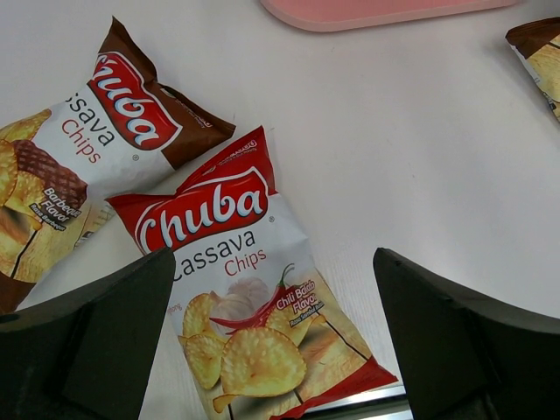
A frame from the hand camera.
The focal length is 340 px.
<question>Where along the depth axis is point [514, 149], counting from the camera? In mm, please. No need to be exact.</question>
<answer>approximately 400 millimetres</answer>
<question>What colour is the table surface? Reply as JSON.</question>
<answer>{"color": "white"}</answer>
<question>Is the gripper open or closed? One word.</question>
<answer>Open</answer>
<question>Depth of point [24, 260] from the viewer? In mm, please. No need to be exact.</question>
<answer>approximately 302 millimetres</answer>
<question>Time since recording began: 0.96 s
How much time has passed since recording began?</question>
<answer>0.96 s</answer>
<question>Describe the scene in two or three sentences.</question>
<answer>Two bags of Chuba cassava chips, one mostly red and one brown, lie on a white surface, with part of another brown bag at the right edge. A pink object is partly visible at the top. Two dark gripper fingers reach in from the bottom of the view.</answer>
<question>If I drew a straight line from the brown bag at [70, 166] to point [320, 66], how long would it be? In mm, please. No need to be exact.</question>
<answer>approximately 297 millimetres</answer>
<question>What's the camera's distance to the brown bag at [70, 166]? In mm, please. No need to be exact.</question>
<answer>approximately 294 millimetres</answer>
